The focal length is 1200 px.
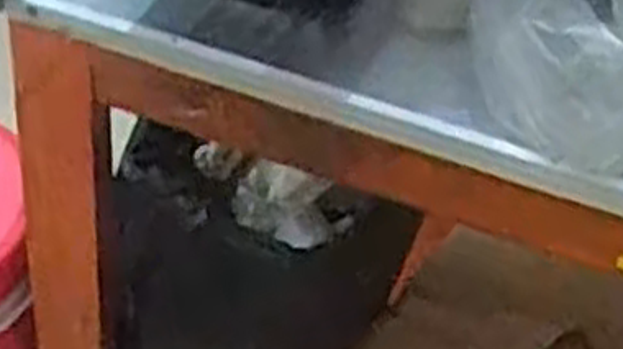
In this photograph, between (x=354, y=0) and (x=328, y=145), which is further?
(x=354, y=0)

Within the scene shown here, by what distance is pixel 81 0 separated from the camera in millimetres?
858

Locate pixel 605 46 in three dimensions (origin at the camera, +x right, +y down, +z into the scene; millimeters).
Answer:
(193, -84, 783)

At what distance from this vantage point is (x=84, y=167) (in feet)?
3.356

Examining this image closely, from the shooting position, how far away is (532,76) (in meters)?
0.812

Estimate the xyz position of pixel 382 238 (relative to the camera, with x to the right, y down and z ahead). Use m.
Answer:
(0.071, 0.064, 1.198)

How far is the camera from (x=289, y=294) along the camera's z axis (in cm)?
121.8

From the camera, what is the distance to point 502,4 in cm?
82.2

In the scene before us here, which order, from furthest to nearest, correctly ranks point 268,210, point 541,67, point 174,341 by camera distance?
point 174,341, point 268,210, point 541,67

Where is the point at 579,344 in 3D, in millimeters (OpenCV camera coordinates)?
(308, 196, 1378)

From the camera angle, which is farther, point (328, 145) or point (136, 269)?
point (136, 269)

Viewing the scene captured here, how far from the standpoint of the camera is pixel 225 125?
0.880 meters

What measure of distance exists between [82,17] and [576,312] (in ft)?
2.469

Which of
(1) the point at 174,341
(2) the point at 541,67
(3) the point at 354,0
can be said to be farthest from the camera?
(1) the point at 174,341

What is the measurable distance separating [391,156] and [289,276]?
35.2 centimetres

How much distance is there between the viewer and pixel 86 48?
869mm

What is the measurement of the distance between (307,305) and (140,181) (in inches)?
9.04

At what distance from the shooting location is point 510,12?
81.9cm

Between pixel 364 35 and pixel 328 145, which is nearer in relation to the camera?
pixel 328 145

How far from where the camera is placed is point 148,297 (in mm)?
1203

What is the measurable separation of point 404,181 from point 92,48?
0.251 m

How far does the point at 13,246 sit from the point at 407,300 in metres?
0.431

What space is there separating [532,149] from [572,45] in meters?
0.074
